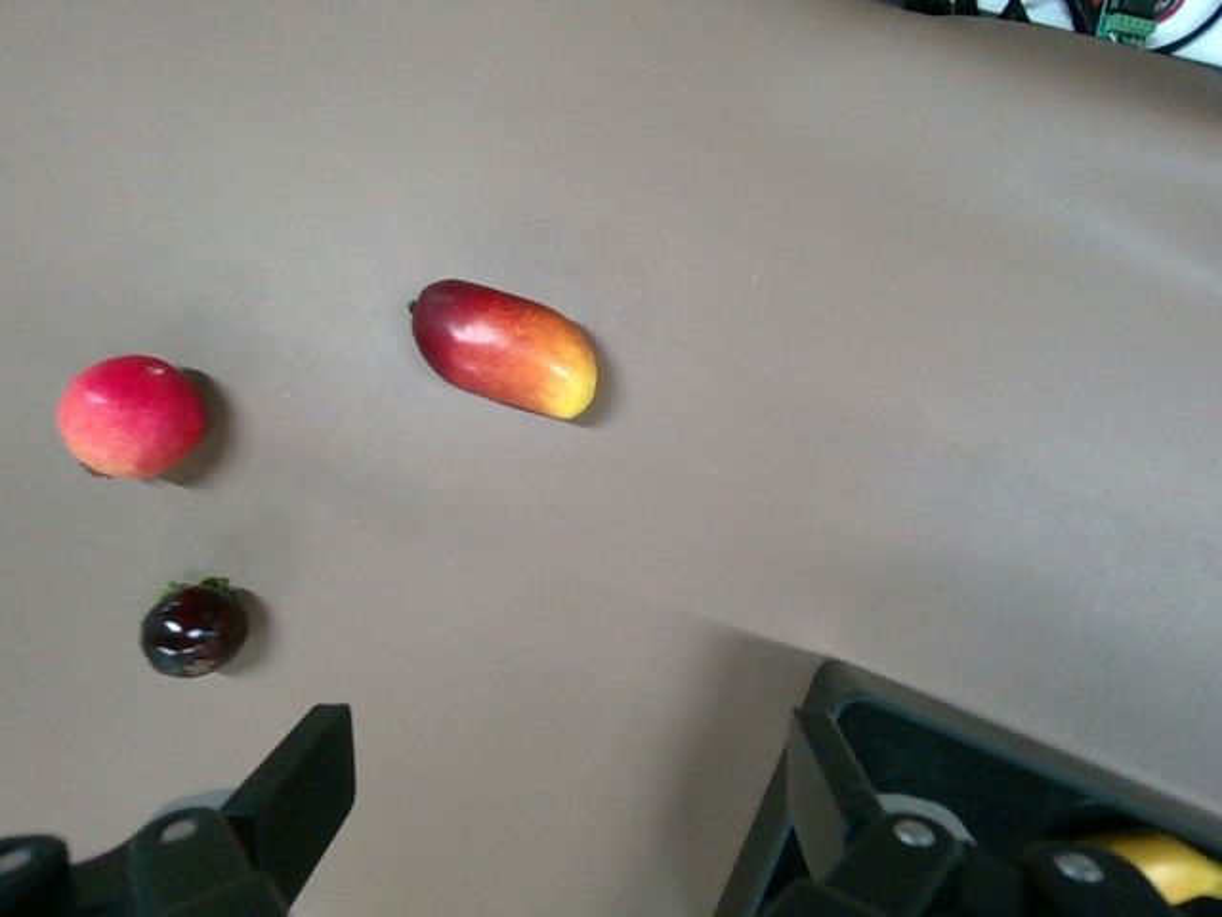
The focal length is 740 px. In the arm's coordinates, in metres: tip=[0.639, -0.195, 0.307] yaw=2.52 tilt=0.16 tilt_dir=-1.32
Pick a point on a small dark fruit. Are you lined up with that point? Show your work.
Small dark fruit: pixel (193, 631)
Where the gripper would land: (662, 572)
Gap right in the picture ≈ -0.293 m
Gap up in the picture ≈ -0.033 m
Picture right, in the arm's axes = (cos(yaw), sin(yaw)) = (cos(2.52), sin(2.52)) = (-0.813, 0.582)
Picture up, in the arm's axes = (-sin(yaw), cos(yaw)) = (-0.582, -0.813)
Move = gap right × picture right + gap up × picture up = -0.293 × (-0.813, 0.582) + (-0.033) × (-0.582, -0.813) = (0.257, -0.144) m
New position = tip + move = (0.639, -0.195) + (0.257, -0.144) = (0.896, -0.339) m
Distance to move = √(0.257² + (-0.144)²) = 0.295 m
Lined up (within 0.02 m)? 0.295 ≥ 0.02, so no
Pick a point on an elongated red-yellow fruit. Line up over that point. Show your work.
Elongated red-yellow fruit: pixel (499, 344)
Where the gripper would land: (662, 572)
Gap right in the picture ≈ -0.087 m
Gap up in the picture ≈ 0.137 m
Picture right, in the arm's axes = (cos(yaw), sin(yaw)) = (cos(2.52), sin(2.52)) = (-0.813, 0.582)
Picture up, in the arm's axes = (-sin(yaw), cos(yaw)) = (-0.582, -0.813)
Move = gap right × picture right + gap up × picture up = -0.087 × (-0.813, 0.582) + 0.137 × (-0.582, -0.813) = (-0.009, -0.162) m
New position = tip + move = (0.639, -0.195) + (-0.009, -0.162) = (0.630, -0.357) m
Distance to move = √((-0.009)² + (-0.162)²) = 0.162 m
Already lined up (within 0.02 m)? 0.162 ≥ 0.02, so no
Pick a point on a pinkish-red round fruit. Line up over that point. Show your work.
Pinkish-red round fruit: pixel (128, 415)
Where the gripper would land: (662, 572)
Gap right in the picture ≈ -0.319 m
Gap up in the picture ≈ 0.102 m
Picture right, in the arm's axes = (cos(yaw), sin(yaw)) = (cos(2.52), sin(2.52)) = (-0.813, 0.582)
Picture up, in the arm's axes = (-sin(yaw), cos(yaw)) = (-0.582, -0.813)
Move = gap right × picture right + gap up × picture up = -0.319 × (-0.813, 0.582) + 0.102 × (-0.582, -0.813) = (0.200, -0.269) m
New position = tip + move = (0.639, -0.195) + (0.200, -0.269) = (0.839, -0.464) m
Distance to move = √(0.200² + (-0.269)²) = 0.335 m
Already lined up (within 0.02 m)? 0.335 ≥ 0.02, so no
